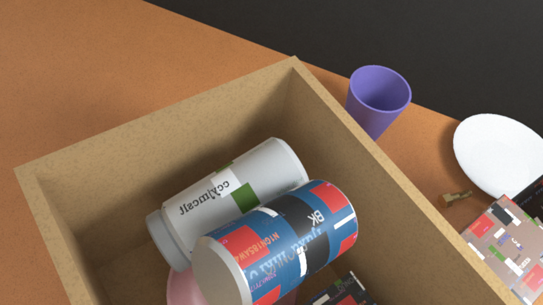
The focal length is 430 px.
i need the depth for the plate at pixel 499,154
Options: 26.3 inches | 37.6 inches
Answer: 26.3 inches
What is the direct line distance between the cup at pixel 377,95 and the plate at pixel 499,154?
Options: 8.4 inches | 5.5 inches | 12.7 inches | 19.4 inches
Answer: 8.4 inches
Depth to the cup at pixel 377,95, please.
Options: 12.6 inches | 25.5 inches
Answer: 25.5 inches
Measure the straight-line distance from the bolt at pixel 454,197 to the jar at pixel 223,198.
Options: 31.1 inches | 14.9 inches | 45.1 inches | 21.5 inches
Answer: 14.9 inches
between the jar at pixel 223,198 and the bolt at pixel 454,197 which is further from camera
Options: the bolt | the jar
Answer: the bolt
